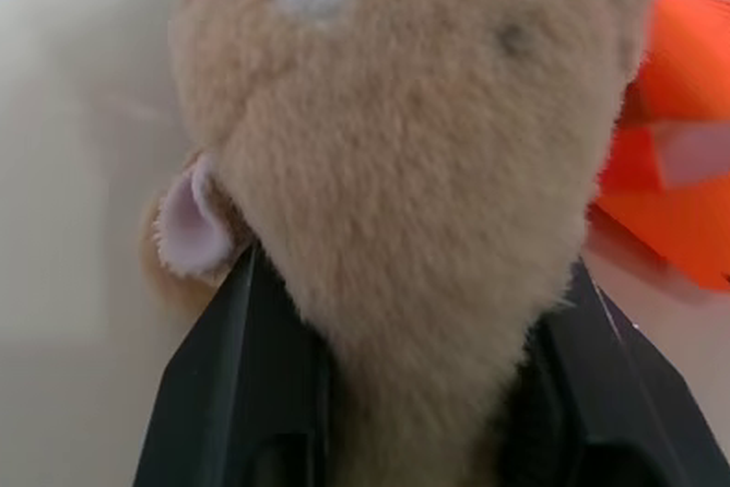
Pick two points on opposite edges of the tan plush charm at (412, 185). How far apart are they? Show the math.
Actual span ≈ 4.2 cm
Edges: (183, 114), (583, 239)
Apparent span = √((583 − 183)² + (239 − 114)²) = 419 px
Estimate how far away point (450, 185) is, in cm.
6.1
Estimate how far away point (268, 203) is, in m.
0.067
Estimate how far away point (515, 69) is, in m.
0.063
